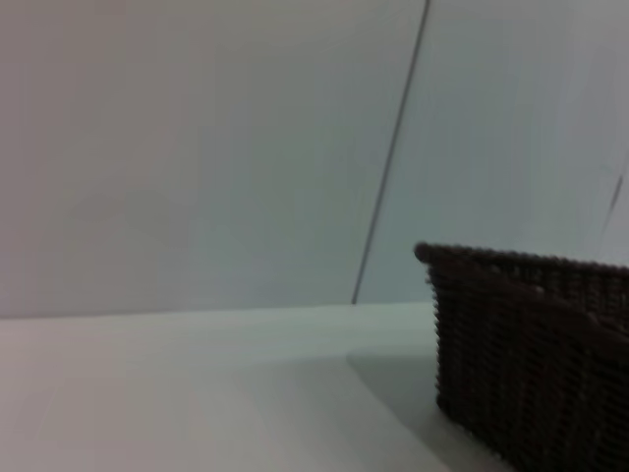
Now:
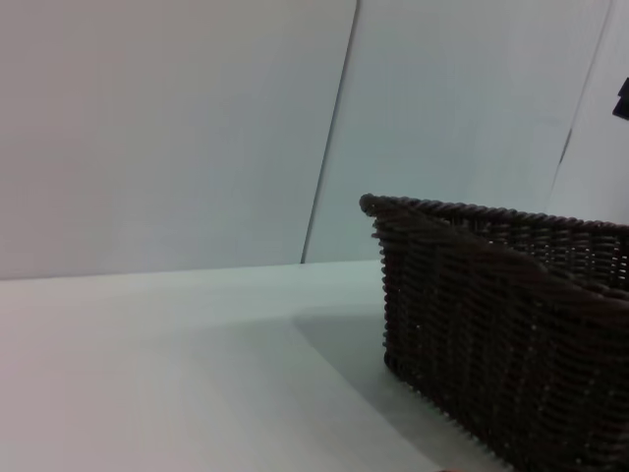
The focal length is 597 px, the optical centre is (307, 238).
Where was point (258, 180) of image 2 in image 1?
[315, 224]
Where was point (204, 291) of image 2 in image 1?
[263, 329]
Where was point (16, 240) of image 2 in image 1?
[96, 278]
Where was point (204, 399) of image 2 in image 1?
[267, 432]
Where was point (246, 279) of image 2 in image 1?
[301, 318]
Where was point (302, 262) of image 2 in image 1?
[353, 302]
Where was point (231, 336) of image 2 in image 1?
[289, 373]
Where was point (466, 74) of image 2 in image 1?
[515, 124]
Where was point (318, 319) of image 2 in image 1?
[371, 358]
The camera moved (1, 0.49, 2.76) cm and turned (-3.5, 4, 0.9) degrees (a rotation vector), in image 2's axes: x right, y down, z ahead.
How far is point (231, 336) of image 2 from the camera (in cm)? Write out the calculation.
In image 1: (289, 373)
Lens distortion: small
Corrected for the turn = (289, 373) rotated by (3.5, -4, -0.9) degrees = (249, 336)
Shift in x = 249 - 231 = 18 px
Pixels from centre = 249 - 307 = -58 px
Depth = (focal length * move right - pixels from centre * move ahead) / shift = (597 * 1 - (-58) * 2.76) / 18 = (597 - (-160.08)) / 18 = 757.08 / 18 = 42.1 cm
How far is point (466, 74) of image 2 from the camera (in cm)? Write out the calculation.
In image 1: (515, 124)
Lens distortion: small
Corrected for the turn = (515, 124) rotated by (3.5, -4, -0.9) degrees = (470, 86)
Shift in y = 86 - 74 = 12 px
Pixels from centre = 86 - 238 = -152 px
Depth = (focal length * move down - pixels from centre * move ahead) / shift = (597 * 0.49 - (-152) * 2.76) / 12 = (292.53 - (-419.52)) / 12 = 712.05 / 12 = 59.3 cm
